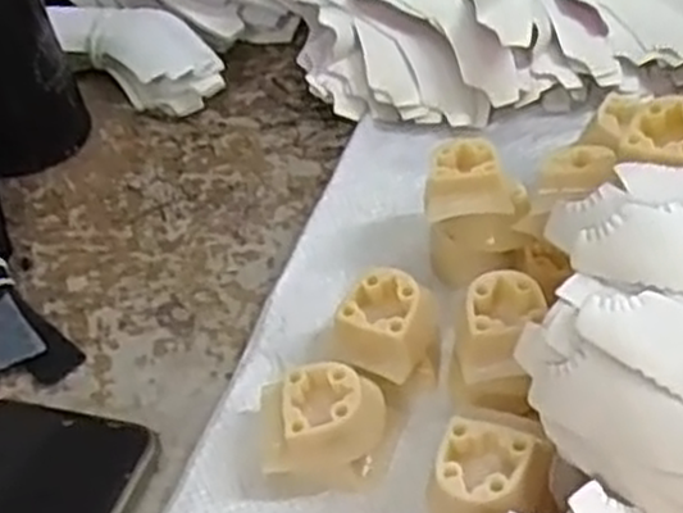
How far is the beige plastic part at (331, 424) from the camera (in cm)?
36.5
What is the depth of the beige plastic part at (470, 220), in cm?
42.8
